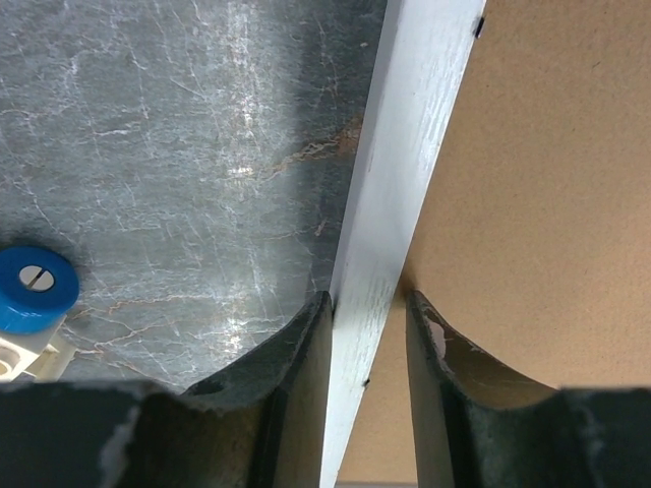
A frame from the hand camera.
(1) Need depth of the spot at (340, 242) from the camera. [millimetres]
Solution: 147mm.
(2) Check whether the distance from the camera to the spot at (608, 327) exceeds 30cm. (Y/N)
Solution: N.
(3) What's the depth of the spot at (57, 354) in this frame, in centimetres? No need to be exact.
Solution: 17cm.
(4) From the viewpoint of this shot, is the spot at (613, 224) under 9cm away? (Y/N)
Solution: N.
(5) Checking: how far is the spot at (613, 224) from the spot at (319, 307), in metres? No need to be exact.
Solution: 0.10m.
